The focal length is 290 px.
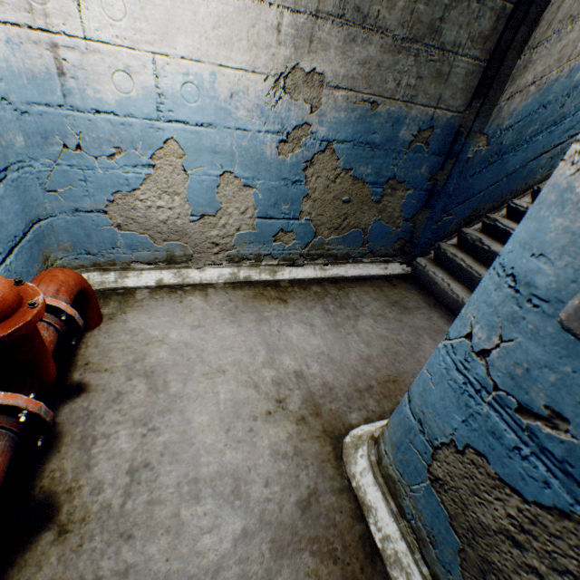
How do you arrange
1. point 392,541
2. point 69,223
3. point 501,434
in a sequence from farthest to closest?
point 69,223 → point 392,541 → point 501,434

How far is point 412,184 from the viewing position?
2727mm

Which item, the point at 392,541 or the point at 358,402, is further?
the point at 358,402

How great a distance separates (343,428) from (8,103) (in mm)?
2579

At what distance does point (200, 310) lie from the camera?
234cm

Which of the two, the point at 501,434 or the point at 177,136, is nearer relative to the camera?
the point at 501,434

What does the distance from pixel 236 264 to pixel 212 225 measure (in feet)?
1.43

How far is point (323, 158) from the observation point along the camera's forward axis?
91.3 inches

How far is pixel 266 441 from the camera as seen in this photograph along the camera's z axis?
159 centimetres

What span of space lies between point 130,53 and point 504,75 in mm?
2692

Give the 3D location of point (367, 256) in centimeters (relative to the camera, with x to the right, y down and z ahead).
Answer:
(83, -36, 312)

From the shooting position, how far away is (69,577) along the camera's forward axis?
3.54ft

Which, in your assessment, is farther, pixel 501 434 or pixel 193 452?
pixel 193 452

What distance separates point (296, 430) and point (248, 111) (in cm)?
207

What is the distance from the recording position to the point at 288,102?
6.59 feet

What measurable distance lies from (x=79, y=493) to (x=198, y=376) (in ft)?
2.46

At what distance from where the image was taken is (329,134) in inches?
87.4

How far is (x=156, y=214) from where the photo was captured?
86.2 inches

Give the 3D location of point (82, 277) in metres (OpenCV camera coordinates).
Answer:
(-1.26, -0.07, 1.76)

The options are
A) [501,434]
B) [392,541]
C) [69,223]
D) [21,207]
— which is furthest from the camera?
[69,223]

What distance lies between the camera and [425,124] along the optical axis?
2.41 meters

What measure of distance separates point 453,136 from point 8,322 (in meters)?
3.21

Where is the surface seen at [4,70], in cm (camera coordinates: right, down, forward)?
(-147, -113, 149)
